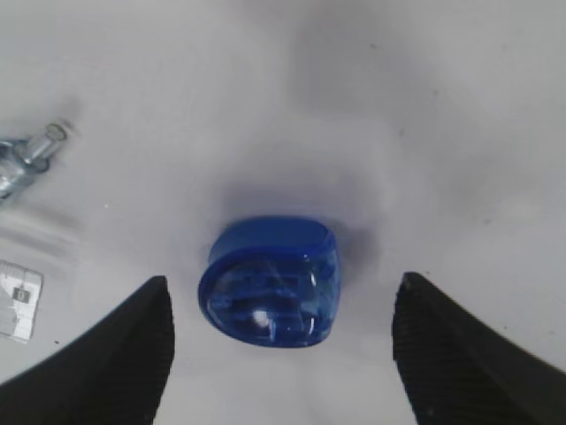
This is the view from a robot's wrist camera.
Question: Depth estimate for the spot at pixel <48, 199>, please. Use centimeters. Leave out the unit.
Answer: 13.2

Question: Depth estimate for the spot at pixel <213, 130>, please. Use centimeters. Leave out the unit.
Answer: 12.0

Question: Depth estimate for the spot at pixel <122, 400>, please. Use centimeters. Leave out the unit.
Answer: 8.4

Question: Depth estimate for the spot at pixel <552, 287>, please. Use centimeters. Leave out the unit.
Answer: 13.7

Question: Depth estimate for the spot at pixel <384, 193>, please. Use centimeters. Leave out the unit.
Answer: 12.6

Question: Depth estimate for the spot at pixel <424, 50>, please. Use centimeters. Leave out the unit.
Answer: 10.8

